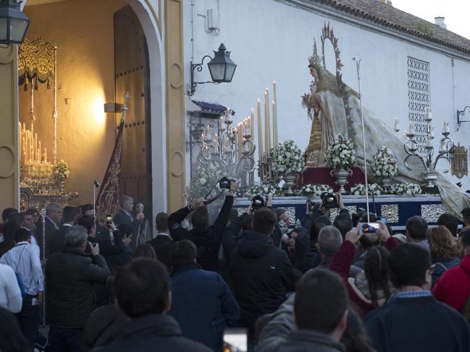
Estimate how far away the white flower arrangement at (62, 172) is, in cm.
1473.4
